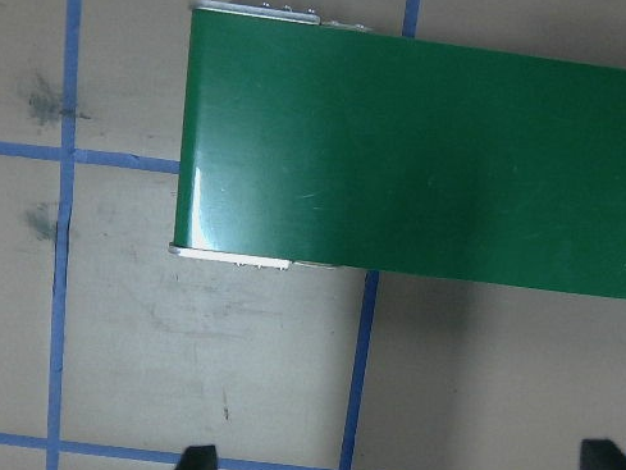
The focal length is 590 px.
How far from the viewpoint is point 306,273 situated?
465 mm

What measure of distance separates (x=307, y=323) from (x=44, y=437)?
23.6cm

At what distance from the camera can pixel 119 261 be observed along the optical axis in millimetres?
469

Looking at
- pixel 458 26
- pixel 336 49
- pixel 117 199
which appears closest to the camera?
pixel 336 49

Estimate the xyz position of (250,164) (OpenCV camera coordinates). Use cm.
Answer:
(-4.0, -4.5, 38.2)

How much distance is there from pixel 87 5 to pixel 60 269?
198 millimetres

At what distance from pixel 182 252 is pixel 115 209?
0.329 ft

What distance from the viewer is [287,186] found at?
0.383 meters

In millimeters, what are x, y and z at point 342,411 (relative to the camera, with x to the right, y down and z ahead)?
(24, 144, 483)

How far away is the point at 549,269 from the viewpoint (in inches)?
15.09

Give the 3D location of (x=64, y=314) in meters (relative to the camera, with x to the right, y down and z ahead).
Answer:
(-0.194, 0.062, 0.478)

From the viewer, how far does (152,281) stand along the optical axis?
47.0 cm

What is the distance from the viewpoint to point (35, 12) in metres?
0.440

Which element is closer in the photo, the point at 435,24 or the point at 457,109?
the point at 457,109

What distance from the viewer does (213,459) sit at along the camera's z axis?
14.2 centimetres

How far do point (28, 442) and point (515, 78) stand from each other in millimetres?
467

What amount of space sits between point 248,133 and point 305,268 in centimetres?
12.8

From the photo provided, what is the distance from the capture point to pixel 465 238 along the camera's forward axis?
0.383 metres

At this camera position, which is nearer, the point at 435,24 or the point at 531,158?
the point at 531,158

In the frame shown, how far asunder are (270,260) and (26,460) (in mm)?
289

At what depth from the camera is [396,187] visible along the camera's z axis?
0.380 metres

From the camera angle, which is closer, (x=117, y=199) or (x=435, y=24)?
(x=435, y=24)

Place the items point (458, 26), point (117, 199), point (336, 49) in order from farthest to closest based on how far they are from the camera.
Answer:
point (117, 199) → point (458, 26) → point (336, 49)
